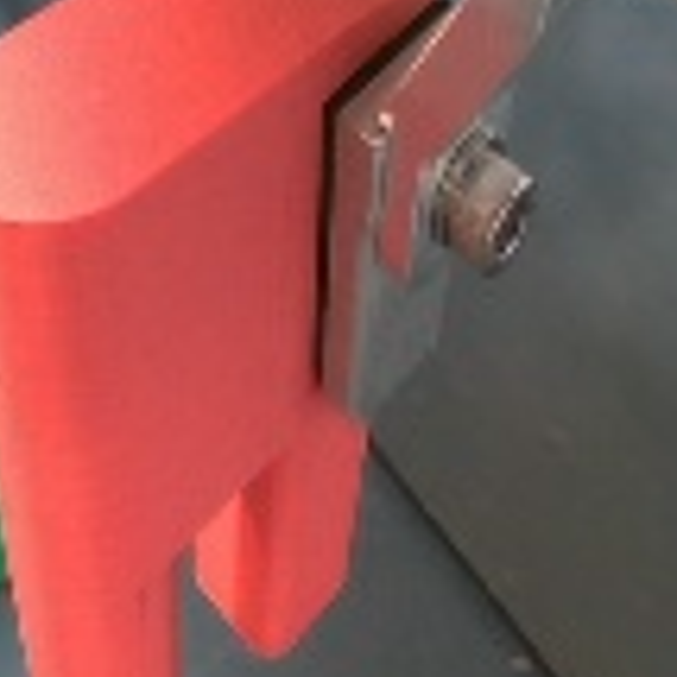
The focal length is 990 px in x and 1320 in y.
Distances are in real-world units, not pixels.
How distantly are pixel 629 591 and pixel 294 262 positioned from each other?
0.845 ft

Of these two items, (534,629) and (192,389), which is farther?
(534,629)

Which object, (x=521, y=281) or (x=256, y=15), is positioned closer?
(x=256, y=15)

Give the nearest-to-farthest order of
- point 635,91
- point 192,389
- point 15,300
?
point 15,300 → point 192,389 → point 635,91

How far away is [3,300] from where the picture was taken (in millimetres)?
96

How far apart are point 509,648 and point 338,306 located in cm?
26.6

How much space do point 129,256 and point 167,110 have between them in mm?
12

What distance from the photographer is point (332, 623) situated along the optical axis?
0.37 meters

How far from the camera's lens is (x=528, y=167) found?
0.37m

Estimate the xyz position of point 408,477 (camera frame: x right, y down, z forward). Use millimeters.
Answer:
(27, 41, 388)

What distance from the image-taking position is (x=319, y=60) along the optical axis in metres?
0.11

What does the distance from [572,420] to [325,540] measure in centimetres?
20.5

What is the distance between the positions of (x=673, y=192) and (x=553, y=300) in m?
0.05

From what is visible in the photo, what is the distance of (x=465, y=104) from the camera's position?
4.30 inches

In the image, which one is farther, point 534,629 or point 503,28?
point 534,629

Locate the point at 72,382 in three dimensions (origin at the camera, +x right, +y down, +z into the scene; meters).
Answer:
(-0.028, 0.003, 0.102)

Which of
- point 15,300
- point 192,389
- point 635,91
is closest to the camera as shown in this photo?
point 15,300

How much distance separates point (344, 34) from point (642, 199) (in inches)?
10.27

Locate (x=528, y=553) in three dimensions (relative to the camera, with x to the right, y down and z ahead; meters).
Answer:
(0.069, 0.059, 0.363)

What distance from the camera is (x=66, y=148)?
9.7 cm

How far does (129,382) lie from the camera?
0.352ft

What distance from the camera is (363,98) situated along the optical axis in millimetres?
113

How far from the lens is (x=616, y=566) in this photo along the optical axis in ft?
1.14
